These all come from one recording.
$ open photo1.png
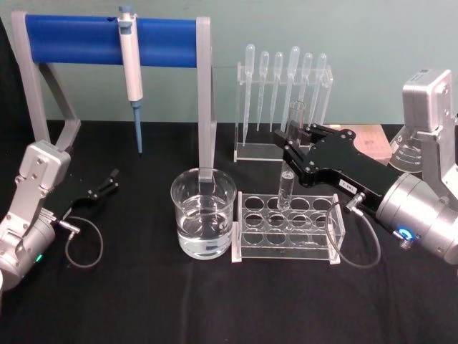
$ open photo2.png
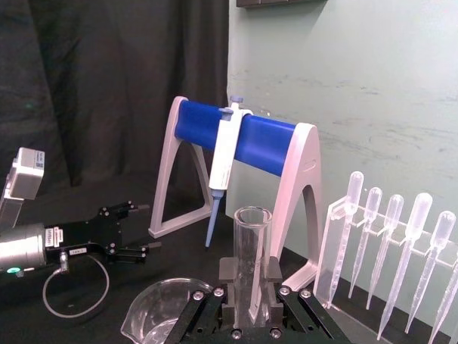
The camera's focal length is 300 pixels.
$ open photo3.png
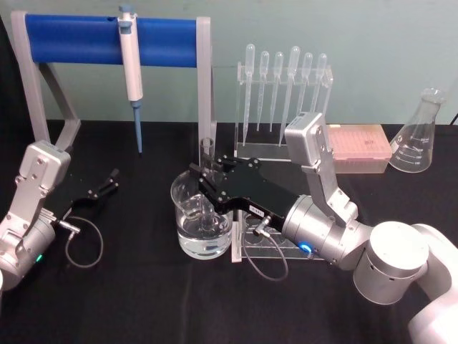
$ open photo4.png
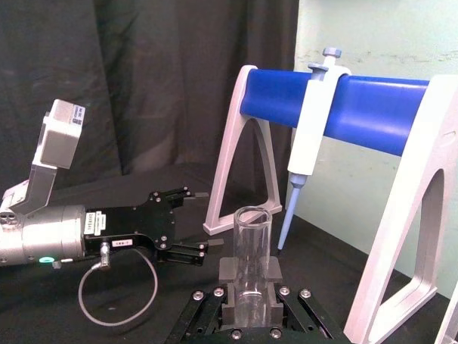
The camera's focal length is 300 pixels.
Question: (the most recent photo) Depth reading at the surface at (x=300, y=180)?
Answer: 13.7 in

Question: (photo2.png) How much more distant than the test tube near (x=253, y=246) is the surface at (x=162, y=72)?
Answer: 28.1 in

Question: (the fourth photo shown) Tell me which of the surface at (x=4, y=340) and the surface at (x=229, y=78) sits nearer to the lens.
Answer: the surface at (x=4, y=340)

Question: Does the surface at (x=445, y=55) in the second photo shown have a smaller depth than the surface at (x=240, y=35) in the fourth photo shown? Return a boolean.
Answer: true

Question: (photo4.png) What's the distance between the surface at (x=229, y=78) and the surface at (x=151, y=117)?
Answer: 9.2 in

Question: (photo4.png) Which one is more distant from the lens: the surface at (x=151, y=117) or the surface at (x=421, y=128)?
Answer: the surface at (x=151, y=117)

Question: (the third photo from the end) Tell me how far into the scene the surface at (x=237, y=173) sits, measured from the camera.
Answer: 42.5 in

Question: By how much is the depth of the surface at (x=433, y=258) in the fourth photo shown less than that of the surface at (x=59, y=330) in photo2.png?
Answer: 2.2 in

